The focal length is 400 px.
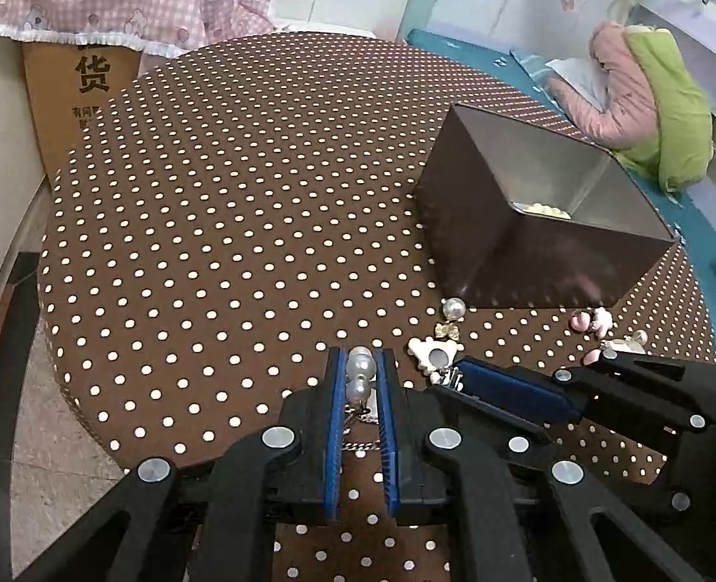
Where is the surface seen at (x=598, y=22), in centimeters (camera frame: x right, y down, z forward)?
(118.1, -127.6, 135.3)

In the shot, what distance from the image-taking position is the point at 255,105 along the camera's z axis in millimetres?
273

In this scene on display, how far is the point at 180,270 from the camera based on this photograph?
6.85 inches

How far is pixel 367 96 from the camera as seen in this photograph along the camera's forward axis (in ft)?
1.064

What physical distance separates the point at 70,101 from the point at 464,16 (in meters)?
1.502

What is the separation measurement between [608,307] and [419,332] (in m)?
0.151

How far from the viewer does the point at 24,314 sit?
0.764m

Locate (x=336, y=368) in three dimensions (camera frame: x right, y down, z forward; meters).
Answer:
(-0.006, 0.021, 0.109)

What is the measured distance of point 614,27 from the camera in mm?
1032

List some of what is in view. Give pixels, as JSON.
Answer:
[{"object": "pearl-ended silver chain", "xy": [359, 375]}]

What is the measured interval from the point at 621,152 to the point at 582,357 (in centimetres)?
132.7

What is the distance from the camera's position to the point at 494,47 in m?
1.489

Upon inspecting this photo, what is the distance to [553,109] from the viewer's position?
4.151 ft

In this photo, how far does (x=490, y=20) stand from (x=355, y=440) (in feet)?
5.969

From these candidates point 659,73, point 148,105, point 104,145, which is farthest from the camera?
point 659,73

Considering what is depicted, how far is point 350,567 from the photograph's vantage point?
0.118 meters

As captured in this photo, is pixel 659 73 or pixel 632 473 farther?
pixel 659 73

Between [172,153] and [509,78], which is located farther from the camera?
[509,78]
